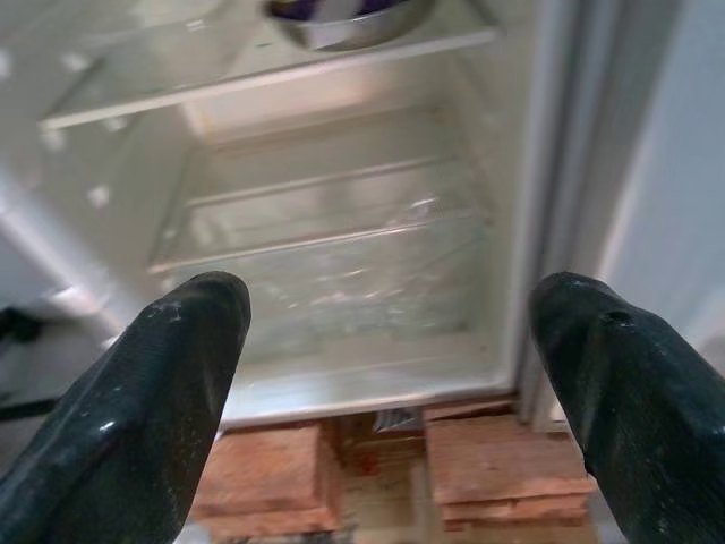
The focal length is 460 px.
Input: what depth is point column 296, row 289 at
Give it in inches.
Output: 22 inches
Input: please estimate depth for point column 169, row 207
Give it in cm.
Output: 56 centimetres
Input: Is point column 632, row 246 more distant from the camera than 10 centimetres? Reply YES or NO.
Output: YES
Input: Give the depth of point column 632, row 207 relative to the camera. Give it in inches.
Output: 10 inches
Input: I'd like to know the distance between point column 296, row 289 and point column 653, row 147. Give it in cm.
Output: 41 centimetres
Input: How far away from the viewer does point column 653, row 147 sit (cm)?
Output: 23 centimetres
